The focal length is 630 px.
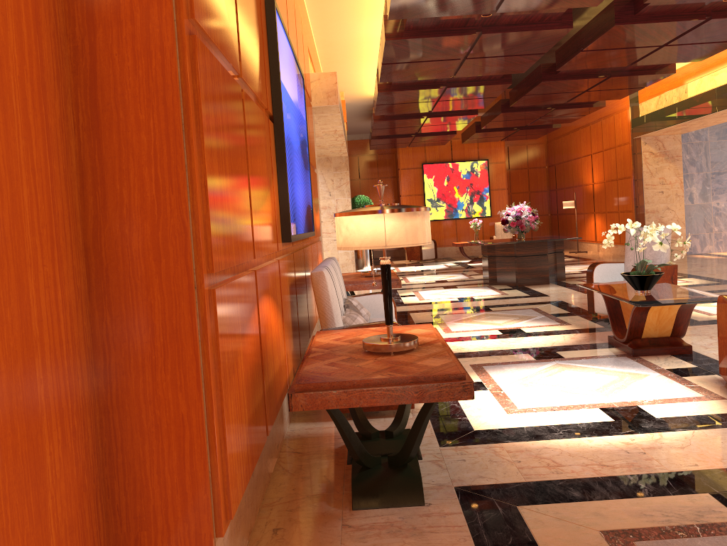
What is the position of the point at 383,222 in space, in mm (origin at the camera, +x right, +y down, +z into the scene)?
(89, -109, 2758)

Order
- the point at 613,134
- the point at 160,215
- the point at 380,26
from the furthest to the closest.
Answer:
the point at 613,134, the point at 380,26, the point at 160,215

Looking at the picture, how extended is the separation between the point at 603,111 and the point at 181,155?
16.2 m

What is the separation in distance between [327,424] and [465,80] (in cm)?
750

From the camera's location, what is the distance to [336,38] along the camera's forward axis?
33.0 ft

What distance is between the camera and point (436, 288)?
10926 mm

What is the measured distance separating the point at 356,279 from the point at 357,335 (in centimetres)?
351

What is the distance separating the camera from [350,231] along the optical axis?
2.82 meters

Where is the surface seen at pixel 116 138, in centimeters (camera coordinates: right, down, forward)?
(-75, -33, 191)

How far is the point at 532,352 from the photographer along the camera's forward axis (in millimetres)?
5437

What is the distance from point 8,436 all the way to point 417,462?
6.18 ft

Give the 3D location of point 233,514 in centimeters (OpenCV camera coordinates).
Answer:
(-42, 87, 205)

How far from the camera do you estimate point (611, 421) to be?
3.58 meters

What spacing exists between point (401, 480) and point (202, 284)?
54.6 inches

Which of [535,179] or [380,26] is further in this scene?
[535,179]

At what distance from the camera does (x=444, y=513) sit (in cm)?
260

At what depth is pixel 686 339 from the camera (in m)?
5.57

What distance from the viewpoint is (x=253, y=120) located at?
3.01m

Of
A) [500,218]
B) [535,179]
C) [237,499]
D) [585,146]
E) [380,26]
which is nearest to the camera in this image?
[237,499]

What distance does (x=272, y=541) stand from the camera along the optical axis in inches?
96.9

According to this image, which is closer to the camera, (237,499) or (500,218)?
(237,499)

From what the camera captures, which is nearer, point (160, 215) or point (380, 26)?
point (160, 215)

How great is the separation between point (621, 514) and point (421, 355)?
1009 mm
